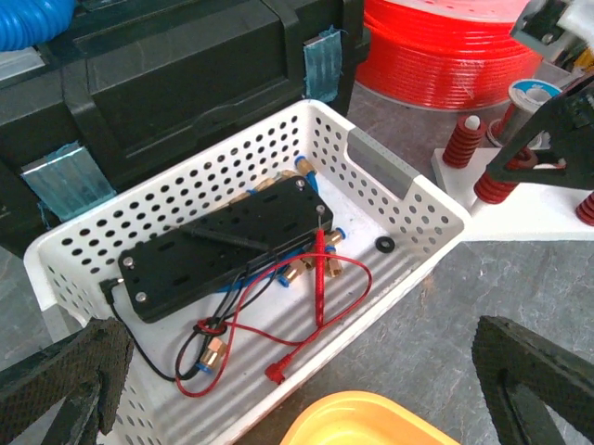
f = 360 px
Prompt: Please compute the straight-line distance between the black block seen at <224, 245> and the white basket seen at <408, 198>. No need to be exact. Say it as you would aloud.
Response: Eighteen centimetres

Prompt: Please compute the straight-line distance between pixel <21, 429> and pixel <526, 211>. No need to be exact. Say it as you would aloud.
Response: Forty-three centimetres

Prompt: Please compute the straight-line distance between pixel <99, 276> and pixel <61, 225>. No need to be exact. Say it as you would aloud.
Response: Seven centimetres

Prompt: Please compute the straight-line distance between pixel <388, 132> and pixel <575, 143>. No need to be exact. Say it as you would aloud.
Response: Twenty-seven centimetres

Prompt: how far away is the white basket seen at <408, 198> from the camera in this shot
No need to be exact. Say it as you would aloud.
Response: Thirty-three centimetres

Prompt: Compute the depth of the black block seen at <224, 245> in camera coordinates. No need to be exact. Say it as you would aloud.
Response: Thirty-four centimetres

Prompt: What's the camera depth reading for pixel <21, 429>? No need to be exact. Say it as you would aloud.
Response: Six centimetres

